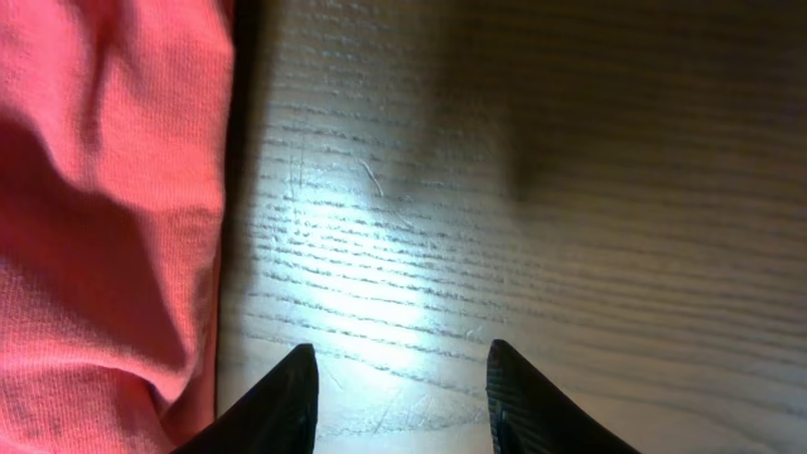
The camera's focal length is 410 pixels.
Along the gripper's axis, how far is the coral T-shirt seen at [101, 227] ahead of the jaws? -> 49 mm
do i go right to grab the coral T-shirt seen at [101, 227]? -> Nope
